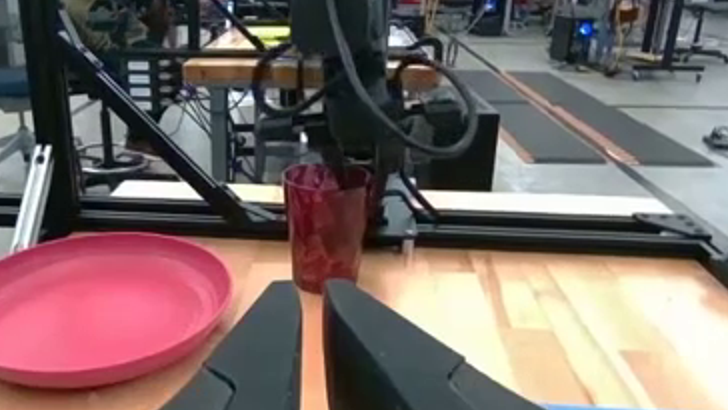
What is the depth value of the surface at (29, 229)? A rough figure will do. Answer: 653 millimeters
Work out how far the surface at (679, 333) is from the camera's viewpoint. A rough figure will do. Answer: 603 millimeters
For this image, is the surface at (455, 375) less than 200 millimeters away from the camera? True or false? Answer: True
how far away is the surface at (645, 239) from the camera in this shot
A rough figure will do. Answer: 748 millimeters
